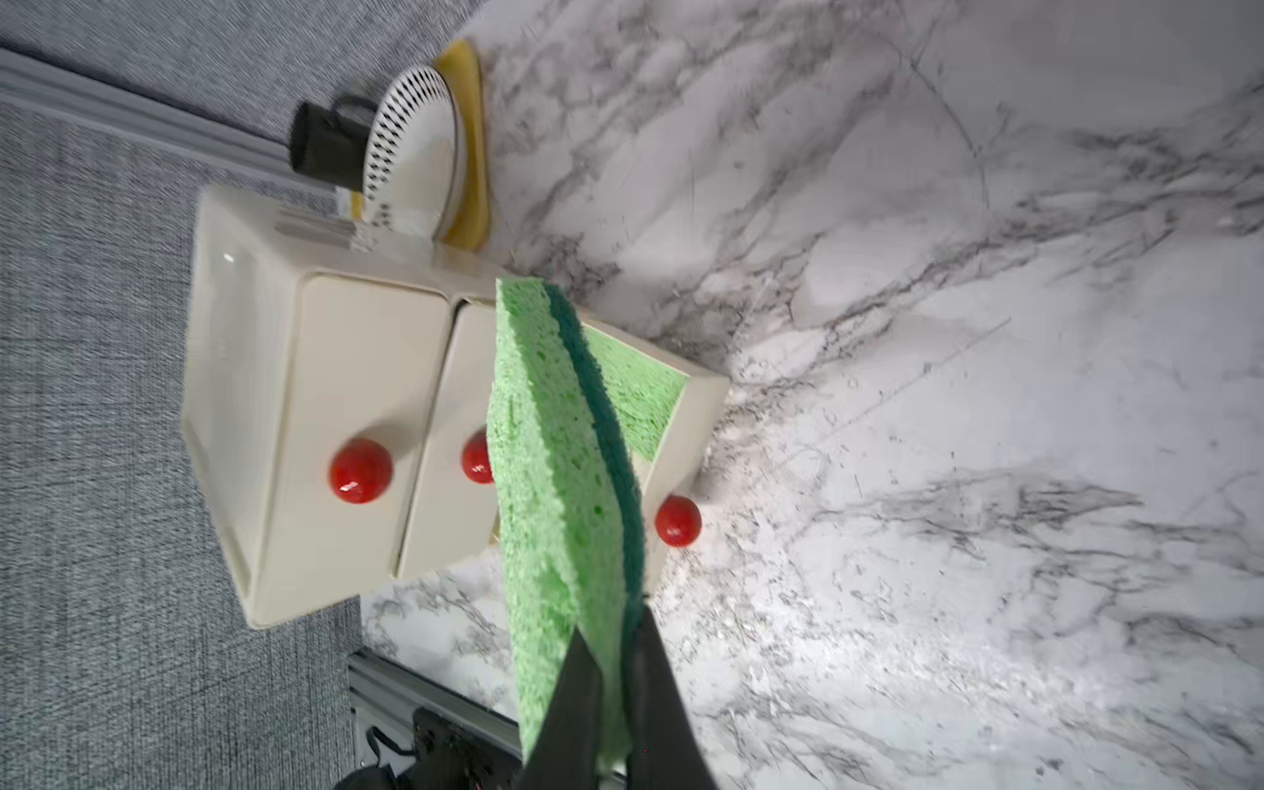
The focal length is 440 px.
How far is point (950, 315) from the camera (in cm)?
22.9
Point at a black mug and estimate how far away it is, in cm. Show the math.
Pixel: (326, 138)
Edge pixels: (322, 181), (337, 99)
Apparent size = √((337 − 322)² + (181 − 99)²) = 83 px
Actual size ≈ 9.6 cm
Depth = focal length × actual size / apparent size = 440 × 9.6 / 83 = 50.9 cm
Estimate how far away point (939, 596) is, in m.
0.23
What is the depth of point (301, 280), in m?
0.19
